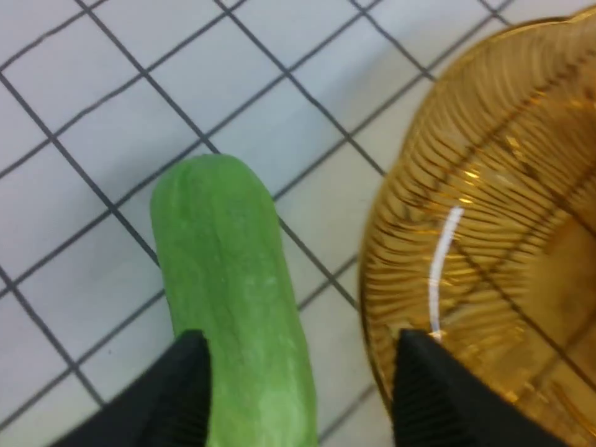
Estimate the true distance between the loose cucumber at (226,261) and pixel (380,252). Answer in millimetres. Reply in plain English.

The distance from the loose cucumber at (226,261) to pixel (380,252) is 57 mm.

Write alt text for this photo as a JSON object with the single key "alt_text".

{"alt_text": "A green cucumber lies on a tiled surface beside an amber glass bowl, with dark gripper tips at the bottom edge."}

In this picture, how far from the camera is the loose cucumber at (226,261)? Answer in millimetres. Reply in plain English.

Looking through the camera, the loose cucumber at (226,261) is about 177 mm away.

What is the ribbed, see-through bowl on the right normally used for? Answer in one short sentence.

It is normally used for holding or serving food.

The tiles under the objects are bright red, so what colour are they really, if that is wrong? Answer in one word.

White

